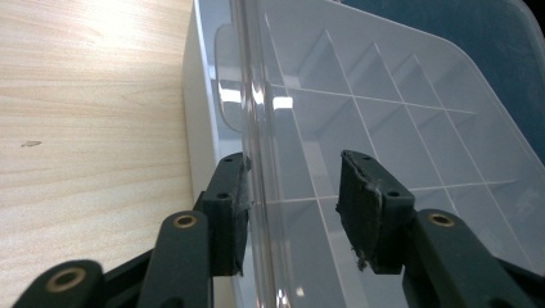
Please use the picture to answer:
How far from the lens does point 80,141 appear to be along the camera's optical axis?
0.571ft

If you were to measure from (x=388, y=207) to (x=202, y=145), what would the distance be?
108 mm

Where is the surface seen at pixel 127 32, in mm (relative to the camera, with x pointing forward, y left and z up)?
(227, 119, 100)

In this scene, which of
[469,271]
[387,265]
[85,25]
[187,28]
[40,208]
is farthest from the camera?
[187,28]

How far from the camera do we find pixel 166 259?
5.7cm

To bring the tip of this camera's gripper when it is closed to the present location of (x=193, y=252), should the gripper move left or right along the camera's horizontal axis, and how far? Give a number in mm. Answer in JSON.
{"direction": "left", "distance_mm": 26}

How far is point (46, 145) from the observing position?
165 millimetres

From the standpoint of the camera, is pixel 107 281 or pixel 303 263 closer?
pixel 107 281

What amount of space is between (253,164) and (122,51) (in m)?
0.18

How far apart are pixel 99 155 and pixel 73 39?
0.10m

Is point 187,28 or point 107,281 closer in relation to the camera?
point 107,281

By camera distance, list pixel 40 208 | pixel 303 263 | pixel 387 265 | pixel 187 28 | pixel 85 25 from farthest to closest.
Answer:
pixel 187 28 → pixel 85 25 → pixel 303 263 → pixel 40 208 → pixel 387 265

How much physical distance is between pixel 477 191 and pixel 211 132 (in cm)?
24.3

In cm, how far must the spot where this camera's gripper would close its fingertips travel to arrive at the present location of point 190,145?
10.1

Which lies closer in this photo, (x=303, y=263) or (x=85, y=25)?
(x=303, y=263)

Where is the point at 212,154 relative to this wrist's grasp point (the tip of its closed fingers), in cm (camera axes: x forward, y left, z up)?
(0.8, 3.6, 0.7)

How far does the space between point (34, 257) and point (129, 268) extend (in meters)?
0.12

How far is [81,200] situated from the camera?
0.525ft

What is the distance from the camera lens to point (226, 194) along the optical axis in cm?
7.6

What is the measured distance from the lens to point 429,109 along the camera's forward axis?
0.883 ft

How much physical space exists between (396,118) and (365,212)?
0.20m

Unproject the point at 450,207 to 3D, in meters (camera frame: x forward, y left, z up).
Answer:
(0.228, -0.146, -0.044)

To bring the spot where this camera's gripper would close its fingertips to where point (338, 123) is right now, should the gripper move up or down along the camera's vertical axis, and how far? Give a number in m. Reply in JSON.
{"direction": "up", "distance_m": 0.033}

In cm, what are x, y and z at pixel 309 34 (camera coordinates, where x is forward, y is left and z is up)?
(22.5, -2.9, 9.8)

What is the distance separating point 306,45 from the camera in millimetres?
229

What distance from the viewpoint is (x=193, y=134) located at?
0.600 feet

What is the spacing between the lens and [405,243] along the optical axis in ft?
0.24
